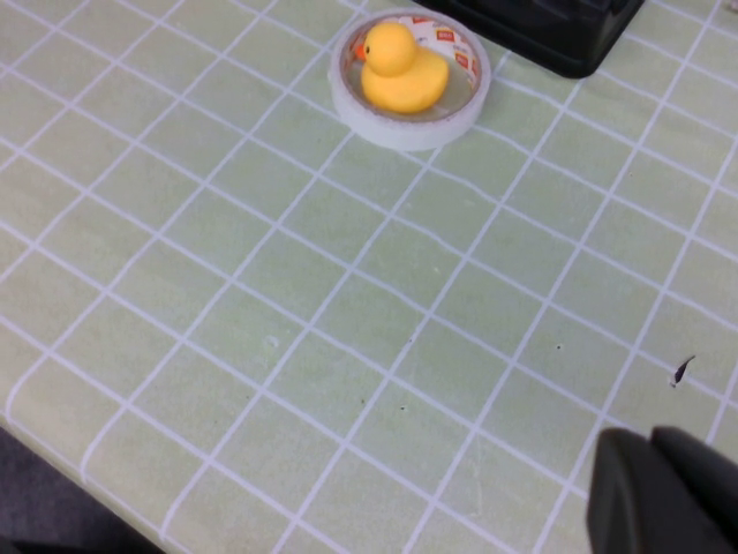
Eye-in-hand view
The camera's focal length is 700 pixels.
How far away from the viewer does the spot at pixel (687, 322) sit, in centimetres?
Approximately 35.7 centimetres.
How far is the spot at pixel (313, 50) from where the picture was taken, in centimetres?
Estimated at 42.3 centimetres.
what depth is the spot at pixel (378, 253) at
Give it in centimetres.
36.5 centimetres from the camera.
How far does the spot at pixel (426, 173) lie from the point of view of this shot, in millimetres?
The depth is 388 millimetres.
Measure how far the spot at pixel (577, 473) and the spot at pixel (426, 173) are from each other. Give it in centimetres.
Around 17.5 centimetres, point to point.
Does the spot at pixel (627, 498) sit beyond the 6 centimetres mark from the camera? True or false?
True
